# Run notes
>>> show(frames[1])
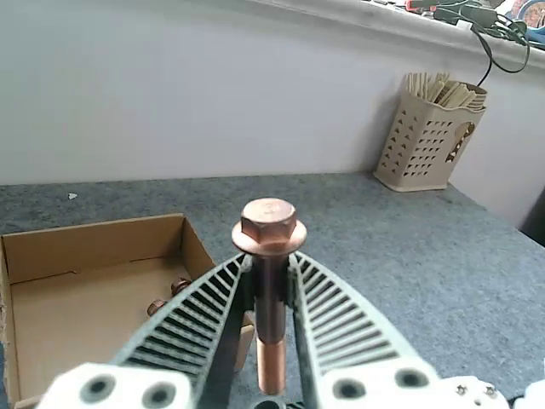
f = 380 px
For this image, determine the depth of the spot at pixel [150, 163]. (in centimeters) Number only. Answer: 50.5
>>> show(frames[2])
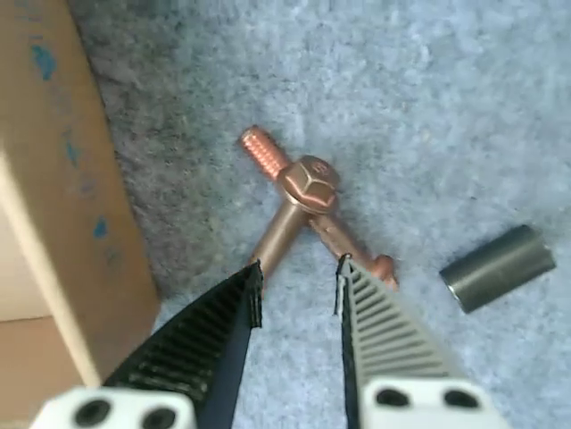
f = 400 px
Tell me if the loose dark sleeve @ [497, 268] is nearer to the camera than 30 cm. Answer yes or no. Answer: Yes
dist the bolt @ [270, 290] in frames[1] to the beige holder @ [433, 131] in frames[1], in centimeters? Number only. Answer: 60.7
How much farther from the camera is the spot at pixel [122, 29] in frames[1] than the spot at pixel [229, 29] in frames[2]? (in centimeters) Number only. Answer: 28.2
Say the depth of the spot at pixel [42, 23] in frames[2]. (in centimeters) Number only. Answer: 10.2
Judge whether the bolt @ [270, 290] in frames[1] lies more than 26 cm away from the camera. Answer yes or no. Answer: No
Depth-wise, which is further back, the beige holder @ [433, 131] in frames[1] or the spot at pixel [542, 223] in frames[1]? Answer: spot at pixel [542, 223] in frames[1]
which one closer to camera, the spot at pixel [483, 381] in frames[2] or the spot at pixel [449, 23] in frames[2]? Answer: spot at pixel [449, 23] in frames[2]
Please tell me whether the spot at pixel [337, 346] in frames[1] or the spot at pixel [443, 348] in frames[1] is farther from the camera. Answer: spot at pixel [443, 348] in frames[1]
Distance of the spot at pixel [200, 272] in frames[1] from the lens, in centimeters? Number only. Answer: 36.3
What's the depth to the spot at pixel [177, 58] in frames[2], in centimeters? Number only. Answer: 12.5
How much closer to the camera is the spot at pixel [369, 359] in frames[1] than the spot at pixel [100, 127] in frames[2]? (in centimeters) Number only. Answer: 4.1
